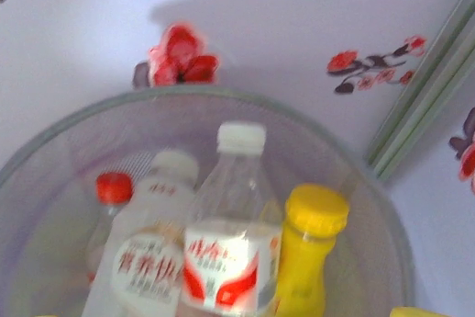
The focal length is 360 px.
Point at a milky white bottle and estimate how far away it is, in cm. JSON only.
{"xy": [142, 290], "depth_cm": 23.3}
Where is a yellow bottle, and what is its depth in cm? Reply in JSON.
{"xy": [307, 281], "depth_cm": 25.5}
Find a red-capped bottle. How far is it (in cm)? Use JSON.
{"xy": [112, 188], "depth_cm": 29.3}
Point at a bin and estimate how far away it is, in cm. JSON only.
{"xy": [41, 143], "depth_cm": 24.0}
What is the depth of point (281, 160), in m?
0.31
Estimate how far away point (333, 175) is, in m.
0.26
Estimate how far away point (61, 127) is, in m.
0.25
